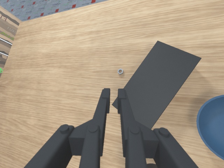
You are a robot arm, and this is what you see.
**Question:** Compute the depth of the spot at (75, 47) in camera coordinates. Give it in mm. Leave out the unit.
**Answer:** 332

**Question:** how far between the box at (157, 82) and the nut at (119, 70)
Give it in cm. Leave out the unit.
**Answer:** 9.9

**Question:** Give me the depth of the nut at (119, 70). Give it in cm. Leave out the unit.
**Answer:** 26.0

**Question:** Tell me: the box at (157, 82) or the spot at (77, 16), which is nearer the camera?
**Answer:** box at (157, 82)

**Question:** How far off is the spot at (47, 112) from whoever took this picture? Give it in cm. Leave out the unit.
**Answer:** 30.7

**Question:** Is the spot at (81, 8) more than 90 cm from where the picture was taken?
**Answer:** No

